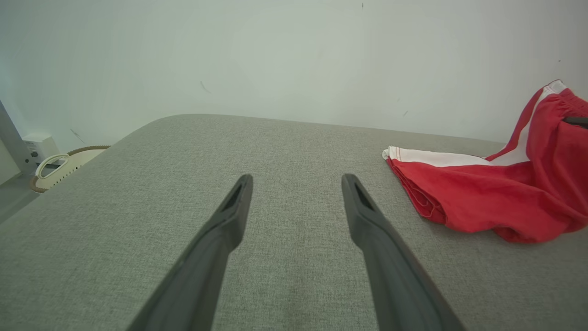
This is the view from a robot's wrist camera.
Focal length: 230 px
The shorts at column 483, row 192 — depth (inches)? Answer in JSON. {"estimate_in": 9.6}
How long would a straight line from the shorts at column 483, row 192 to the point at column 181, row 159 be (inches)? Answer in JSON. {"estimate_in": 14.6}
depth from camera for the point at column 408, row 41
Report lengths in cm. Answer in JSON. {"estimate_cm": 53.4}
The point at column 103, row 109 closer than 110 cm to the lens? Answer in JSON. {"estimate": true}
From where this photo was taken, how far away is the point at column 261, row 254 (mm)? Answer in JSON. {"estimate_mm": 191}
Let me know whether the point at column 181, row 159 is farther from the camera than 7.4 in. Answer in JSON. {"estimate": true}
